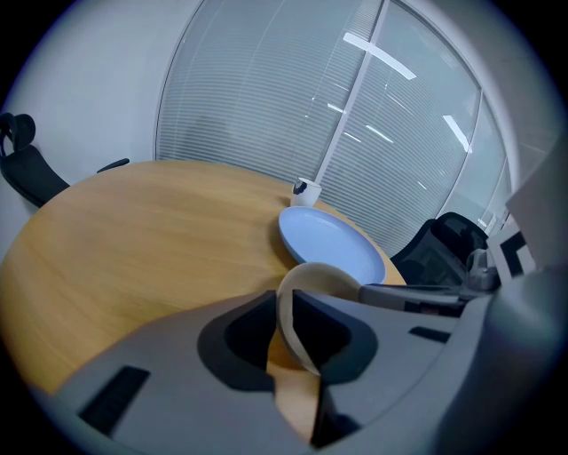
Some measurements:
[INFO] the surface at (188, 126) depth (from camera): 56.6 centimetres
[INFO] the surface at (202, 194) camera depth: 29.7 centimetres
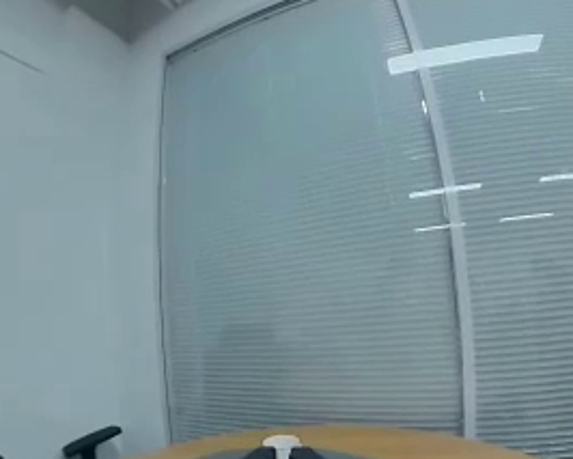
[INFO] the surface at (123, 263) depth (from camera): 130.3 centimetres
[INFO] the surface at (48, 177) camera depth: 112.2 centimetres
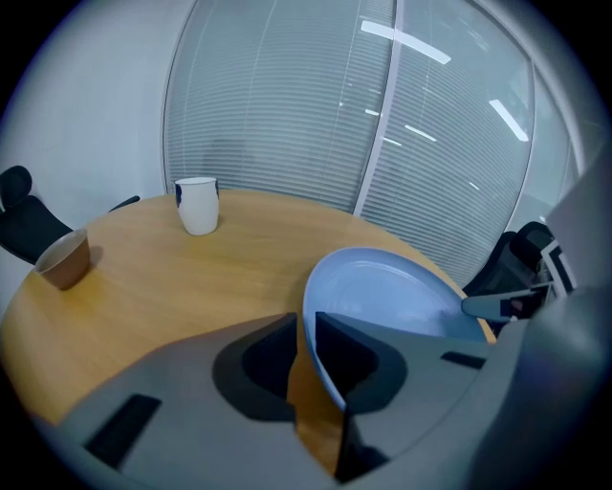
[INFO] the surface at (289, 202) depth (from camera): 49.0 centimetres
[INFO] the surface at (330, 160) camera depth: 52.5 centimetres
